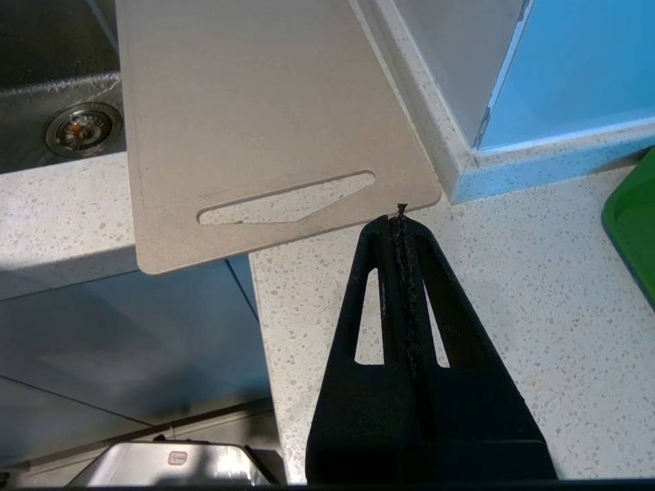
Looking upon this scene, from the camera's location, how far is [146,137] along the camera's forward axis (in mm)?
426

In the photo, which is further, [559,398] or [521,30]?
[559,398]

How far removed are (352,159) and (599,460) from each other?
299 millimetres

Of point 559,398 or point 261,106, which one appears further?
point 261,106

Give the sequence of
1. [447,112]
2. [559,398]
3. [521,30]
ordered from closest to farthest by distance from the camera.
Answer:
[521,30], [559,398], [447,112]

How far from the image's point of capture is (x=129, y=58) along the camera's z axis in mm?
479

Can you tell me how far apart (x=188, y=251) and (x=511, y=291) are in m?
0.263

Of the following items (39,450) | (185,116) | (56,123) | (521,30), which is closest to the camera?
(521,30)

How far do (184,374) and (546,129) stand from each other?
66.4 cm

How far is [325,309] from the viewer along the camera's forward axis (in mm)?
337

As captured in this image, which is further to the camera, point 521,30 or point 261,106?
point 261,106

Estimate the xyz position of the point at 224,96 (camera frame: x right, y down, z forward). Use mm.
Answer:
(-103, -150, 448)

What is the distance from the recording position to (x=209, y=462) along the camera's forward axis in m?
0.892

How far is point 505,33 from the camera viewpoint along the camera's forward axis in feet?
0.865

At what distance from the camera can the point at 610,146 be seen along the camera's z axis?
1.202 feet

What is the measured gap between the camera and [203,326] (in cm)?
56.7

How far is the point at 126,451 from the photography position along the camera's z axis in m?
0.916

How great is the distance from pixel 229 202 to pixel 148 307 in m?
0.177

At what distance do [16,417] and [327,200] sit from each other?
2.331 ft

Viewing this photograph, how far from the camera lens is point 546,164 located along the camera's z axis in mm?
365

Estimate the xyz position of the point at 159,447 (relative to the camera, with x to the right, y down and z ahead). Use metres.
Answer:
(-0.341, 0.411, 0.911)

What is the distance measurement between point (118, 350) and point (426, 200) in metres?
0.448

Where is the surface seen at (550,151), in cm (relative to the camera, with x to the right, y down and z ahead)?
(18.6, -7.9, 35.5)
